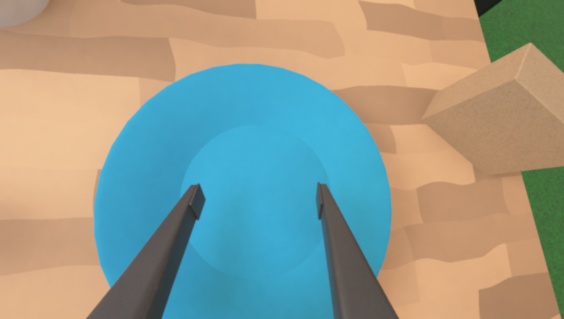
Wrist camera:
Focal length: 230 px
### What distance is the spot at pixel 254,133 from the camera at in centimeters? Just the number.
19.1

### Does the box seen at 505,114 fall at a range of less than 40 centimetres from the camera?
Yes

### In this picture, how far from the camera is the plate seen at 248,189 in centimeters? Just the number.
18.1

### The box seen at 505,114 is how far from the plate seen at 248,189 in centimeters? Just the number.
21.6

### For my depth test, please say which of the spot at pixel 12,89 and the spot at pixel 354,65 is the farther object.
spot at pixel 354,65

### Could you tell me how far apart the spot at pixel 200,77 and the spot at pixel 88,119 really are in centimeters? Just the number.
8.6

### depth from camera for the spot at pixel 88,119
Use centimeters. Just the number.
16.7

